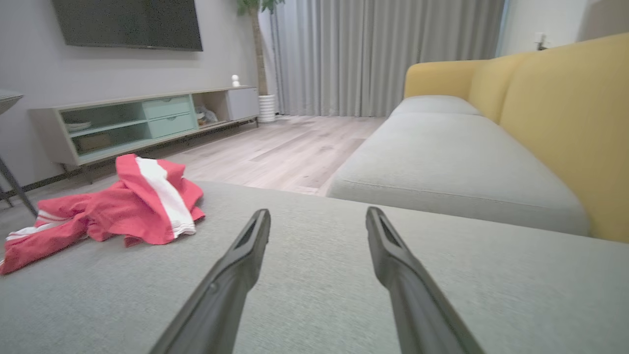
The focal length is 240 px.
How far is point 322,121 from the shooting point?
3.310 metres

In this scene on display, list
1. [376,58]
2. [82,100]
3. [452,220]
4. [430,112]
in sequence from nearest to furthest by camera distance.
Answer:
[452,220] → [430,112] → [82,100] → [376,58]

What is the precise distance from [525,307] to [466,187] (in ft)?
1.196

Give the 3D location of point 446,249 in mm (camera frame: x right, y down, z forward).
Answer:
(159, 63, 291)

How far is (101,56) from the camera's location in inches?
69.29

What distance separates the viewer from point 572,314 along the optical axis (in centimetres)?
20.1

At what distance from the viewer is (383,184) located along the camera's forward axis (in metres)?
0.581

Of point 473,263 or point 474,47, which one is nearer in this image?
point 473,263

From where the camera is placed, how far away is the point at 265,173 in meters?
1.599

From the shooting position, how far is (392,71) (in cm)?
315.6

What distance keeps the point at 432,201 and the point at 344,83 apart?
3328mm

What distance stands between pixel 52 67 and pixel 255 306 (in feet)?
7.652

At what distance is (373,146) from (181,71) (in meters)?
2.443

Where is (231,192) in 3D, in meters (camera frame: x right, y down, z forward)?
(-0.167, -0.008, 0.485)

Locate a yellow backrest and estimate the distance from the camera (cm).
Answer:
(565, 123), 65.3 cm

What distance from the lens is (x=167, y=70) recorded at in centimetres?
224.8

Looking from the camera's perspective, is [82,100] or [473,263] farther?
[82,100]

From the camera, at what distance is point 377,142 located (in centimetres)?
84.2
